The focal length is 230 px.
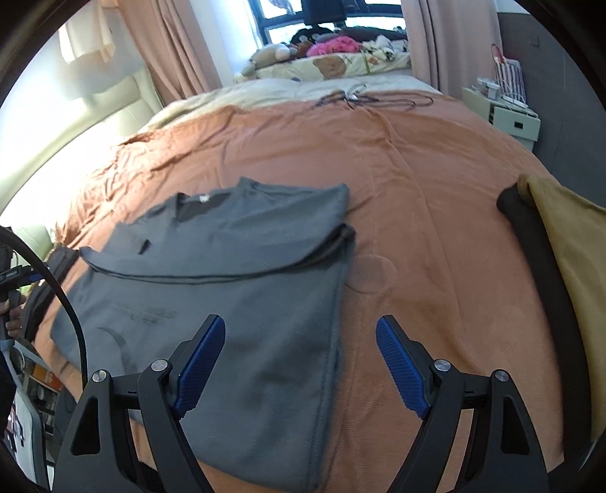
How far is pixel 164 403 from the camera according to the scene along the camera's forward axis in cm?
5.7

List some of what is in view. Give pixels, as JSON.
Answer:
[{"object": "mustard-coloured cloth", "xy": [568, 266]}]

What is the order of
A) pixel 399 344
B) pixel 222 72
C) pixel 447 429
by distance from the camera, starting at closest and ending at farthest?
1. pixel 447 429
2. pixel 399 344
3. pixel 222 72

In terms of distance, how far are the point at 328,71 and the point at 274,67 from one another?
1.149 ft

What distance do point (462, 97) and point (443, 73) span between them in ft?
0.629

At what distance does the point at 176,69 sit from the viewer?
1.055m

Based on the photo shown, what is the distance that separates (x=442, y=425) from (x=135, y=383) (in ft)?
0.332

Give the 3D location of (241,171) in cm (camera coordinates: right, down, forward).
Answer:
(-12.6, -17.9, 48.0)

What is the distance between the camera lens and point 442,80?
37.34 inches

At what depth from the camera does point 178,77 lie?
3.655ft

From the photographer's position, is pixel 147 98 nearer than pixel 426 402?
No

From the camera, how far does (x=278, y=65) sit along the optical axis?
121.0cm

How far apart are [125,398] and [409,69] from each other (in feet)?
5.774

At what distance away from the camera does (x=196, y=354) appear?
0.081 m

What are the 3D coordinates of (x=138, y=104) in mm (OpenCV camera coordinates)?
(-1118, -1043, 1147)

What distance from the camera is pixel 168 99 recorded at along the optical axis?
127.5 centimetres

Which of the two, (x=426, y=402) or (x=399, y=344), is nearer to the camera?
(x=426, y=402)

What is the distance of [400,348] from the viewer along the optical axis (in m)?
0.082
